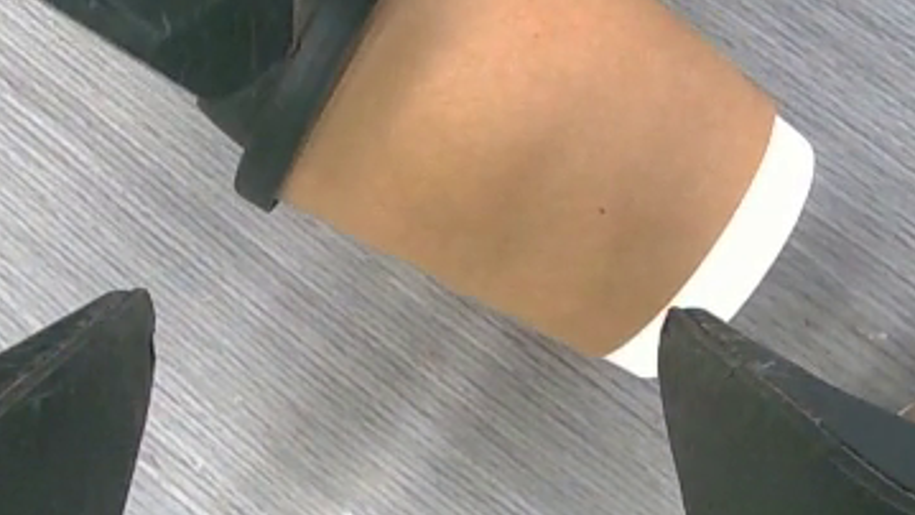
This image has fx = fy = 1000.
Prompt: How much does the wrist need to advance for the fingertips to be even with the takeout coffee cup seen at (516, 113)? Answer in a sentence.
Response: The remaining forward travel before the fingers are even with the takeout coffee cup seen at (516, 113) is 4.2 centimeters.

